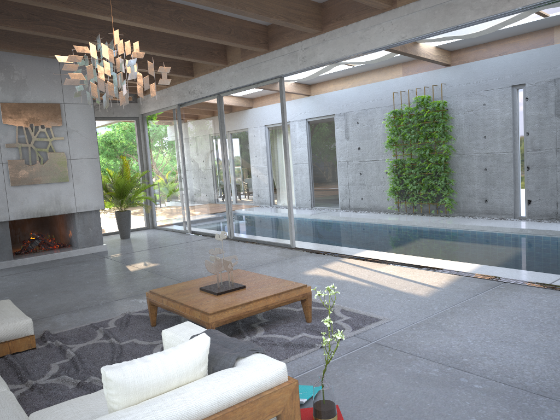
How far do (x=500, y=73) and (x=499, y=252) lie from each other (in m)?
4.01

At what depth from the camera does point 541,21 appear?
318 inches

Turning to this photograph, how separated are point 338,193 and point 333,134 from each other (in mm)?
1560

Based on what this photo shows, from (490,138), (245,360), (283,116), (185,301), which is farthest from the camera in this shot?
(490,138)

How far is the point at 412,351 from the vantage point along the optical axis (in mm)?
3539

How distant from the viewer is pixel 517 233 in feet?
26.6

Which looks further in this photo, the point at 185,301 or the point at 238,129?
the point at 238,129

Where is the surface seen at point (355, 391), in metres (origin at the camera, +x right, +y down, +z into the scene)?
(0.47, 1.12, 3.00)

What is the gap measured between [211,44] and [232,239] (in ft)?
11.5

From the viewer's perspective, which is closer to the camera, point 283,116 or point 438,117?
point 283,116

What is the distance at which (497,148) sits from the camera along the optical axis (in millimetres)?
9287

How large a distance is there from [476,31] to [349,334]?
639 centimetres

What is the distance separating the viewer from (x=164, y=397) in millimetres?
2004

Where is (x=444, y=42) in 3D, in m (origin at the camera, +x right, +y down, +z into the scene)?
(3.17, -3.21, 9.33)

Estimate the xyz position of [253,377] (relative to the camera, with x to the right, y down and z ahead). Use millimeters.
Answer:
(-119, 750, 2170)

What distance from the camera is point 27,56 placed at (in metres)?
8.04

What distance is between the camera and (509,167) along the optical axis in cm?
916

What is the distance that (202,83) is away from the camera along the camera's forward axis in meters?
9.16

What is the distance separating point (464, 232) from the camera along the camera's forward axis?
855 centimetres

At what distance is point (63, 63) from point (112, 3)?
2974 millimetres

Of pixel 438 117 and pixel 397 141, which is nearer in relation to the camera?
pixel 438 117

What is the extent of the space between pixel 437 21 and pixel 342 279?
3.08 metres

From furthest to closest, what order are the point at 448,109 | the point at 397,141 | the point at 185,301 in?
the point at 397,141 > the point at 448,109 > the point at 185,301
